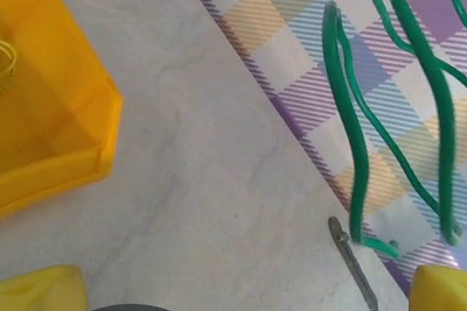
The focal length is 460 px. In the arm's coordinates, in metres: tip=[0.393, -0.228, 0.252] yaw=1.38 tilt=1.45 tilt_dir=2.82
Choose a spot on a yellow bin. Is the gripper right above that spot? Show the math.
Yellow bin: pixel (44, 142)
Spot straight below the gripper: below the picture
Error right in the picture ≈ -0.009 m
Error up in the picture ≈ 0.227 m
Picture right, in the arm's axes = (cos(yaw), sin(yaw)) = (cos(1.38), sin(1.38)) = (0.190, 0.982)
Picture up, in the arm's axes = (-sin(yaw), cos(yaw)) = (-0.982, 0.190)
Move = error right * picture right + error up * picture up = -0.009 * (0.190, 0.982) + 0.227 * (-0.982, 0.190) = (-0.225, 0.034) m
New position = tip + move = (0.393, -0.228) + (-0.225, 0.034) = (0.168, -0.194) m
Distance to move = sqrt((-0.225)^2 + 0.034^2) = 0.228 m
Lined up (within 0.02 m)? 0.228 >= 0.02, so no
